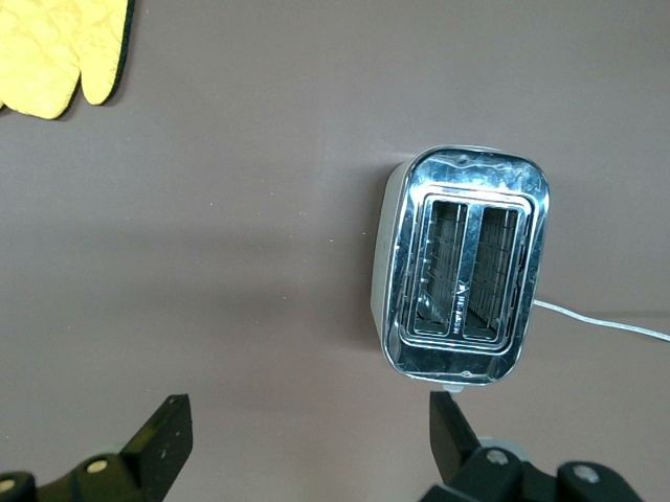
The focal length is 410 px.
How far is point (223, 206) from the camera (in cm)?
58.5
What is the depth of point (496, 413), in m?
0.62
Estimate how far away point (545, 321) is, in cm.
60.1
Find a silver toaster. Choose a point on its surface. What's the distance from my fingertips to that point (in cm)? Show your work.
Where the fingertips would meet: at (310, 400), depth: about 16.4 cm
Silver toaster: at (464, 219), depth: about 41.1 cm
Ahead = object depth - fingertip depth = 41.1 - 16.4 = 24.7 cm
Right of the fingertips: about 13.9 cm
Down from the fingertips: about -9.4 cm
Total distance = sqrt(ahead^2 + right^2 + down^2) = sqrt(24.7^2 + 13.9^2 + (-9.4)^2) = 29.9 cm
